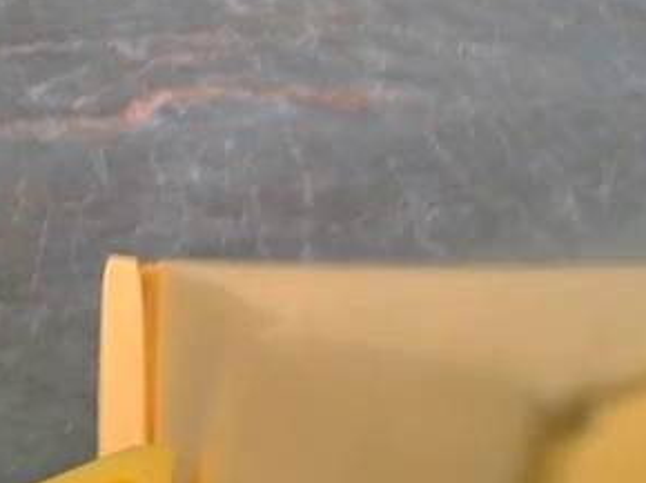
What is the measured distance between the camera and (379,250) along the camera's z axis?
0.778ft

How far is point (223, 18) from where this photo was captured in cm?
29.2

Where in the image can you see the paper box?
(368, 390)

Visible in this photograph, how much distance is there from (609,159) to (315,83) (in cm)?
9.4

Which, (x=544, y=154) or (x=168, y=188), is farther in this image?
(x=544, y=154)

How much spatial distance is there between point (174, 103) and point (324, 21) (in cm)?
7.4

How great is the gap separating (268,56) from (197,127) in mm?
46

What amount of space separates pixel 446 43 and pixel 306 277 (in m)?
0.128

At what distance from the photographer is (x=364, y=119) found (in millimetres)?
273

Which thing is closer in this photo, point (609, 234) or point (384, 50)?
point (609, 234)

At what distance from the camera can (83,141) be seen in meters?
0.237

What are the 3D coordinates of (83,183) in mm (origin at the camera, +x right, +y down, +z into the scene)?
(-63, -15, 226)

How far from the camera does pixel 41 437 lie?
6.97 inches

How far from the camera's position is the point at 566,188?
0.898ft

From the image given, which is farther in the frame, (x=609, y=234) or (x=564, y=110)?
(x=564, y=110)

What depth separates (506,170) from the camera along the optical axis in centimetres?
27.3

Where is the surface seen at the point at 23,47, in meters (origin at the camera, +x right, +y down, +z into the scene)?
(-0.092, -0.060, 0.257)

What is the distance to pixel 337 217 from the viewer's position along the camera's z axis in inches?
9.51
